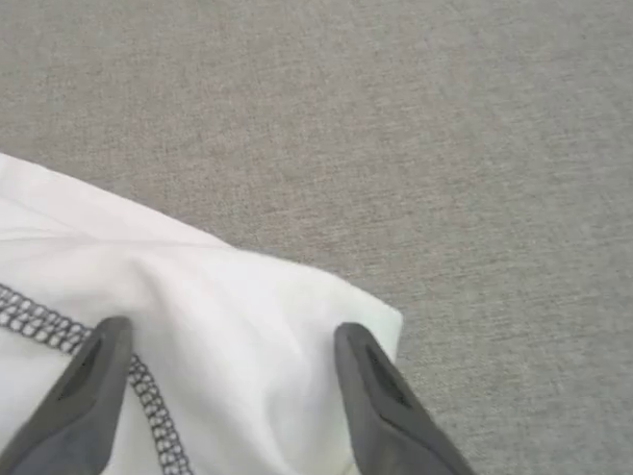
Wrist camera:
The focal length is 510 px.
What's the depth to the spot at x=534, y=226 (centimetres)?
17.2
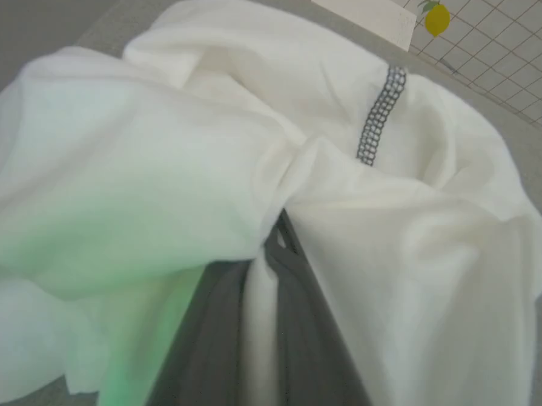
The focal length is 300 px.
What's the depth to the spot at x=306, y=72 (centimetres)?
14.8
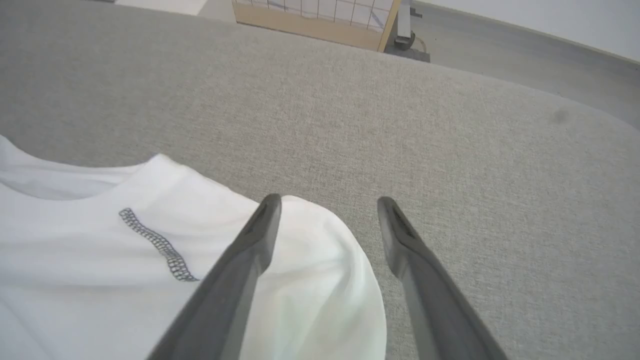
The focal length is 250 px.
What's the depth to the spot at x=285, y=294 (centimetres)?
13.8
